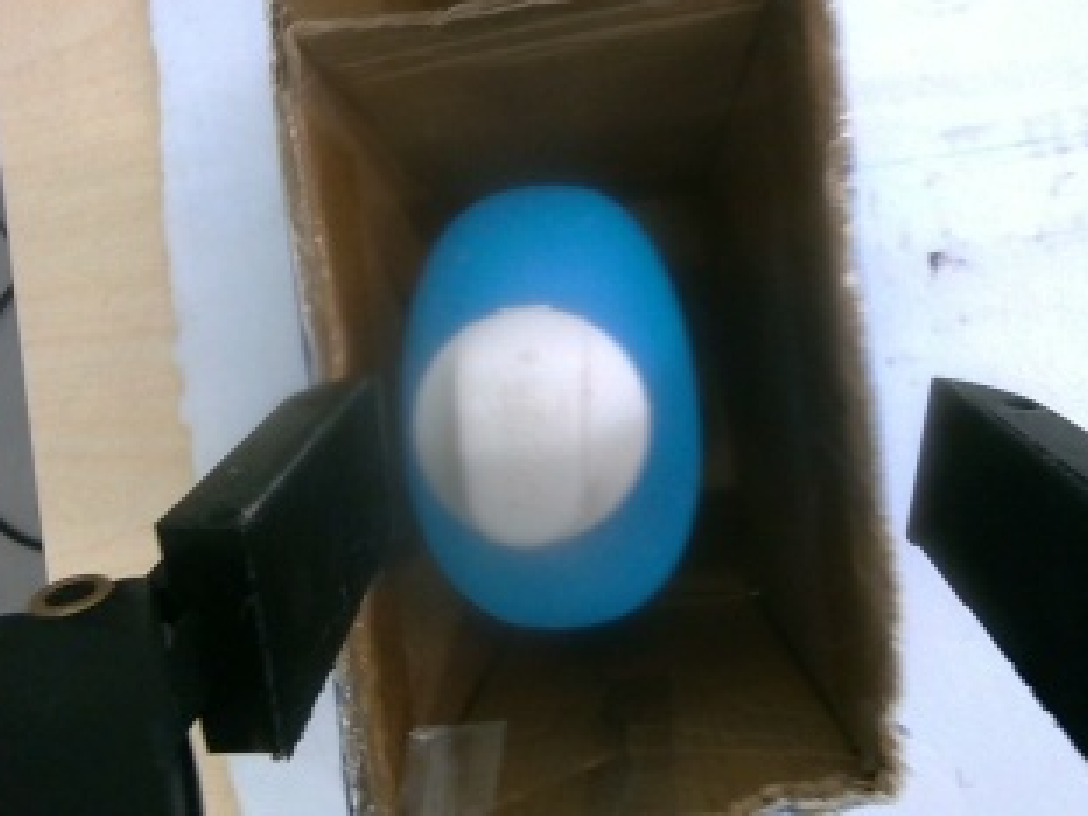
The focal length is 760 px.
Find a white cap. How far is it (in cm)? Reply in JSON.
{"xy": [533, 422], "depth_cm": 9.7}
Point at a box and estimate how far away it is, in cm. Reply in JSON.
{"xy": [631, 85], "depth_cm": 18.3}
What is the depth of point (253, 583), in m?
0.068
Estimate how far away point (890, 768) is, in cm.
12.9
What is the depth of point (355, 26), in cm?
14.1
